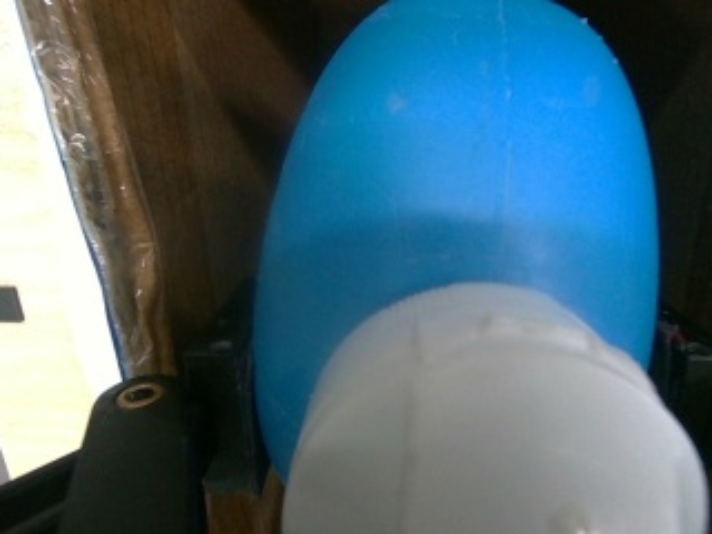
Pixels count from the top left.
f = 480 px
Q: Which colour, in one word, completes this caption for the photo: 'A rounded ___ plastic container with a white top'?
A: Blue
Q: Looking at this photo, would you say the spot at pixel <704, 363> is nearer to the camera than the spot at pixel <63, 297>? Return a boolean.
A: True
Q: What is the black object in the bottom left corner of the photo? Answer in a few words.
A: Part of the gripper
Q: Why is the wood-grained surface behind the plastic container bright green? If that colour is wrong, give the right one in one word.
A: Brown
